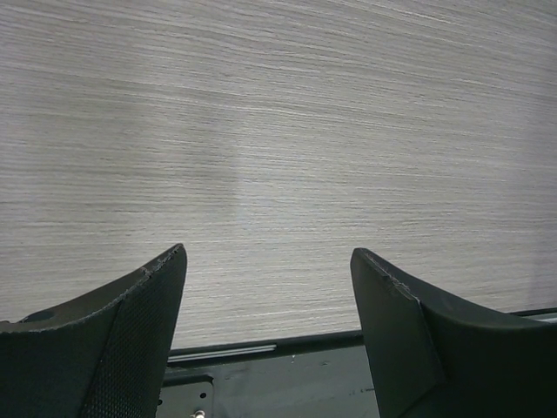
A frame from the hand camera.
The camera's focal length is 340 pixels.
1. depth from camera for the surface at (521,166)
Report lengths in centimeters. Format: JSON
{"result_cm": 41.4}
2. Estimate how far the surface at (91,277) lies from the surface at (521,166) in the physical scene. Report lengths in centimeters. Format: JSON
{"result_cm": 48.3}
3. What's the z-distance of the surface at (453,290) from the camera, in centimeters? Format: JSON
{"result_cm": 41.9}
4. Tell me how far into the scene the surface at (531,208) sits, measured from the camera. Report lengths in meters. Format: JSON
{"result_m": 0.435}
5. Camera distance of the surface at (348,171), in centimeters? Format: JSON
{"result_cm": 33.6}
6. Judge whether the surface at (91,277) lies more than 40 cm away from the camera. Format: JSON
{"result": false}
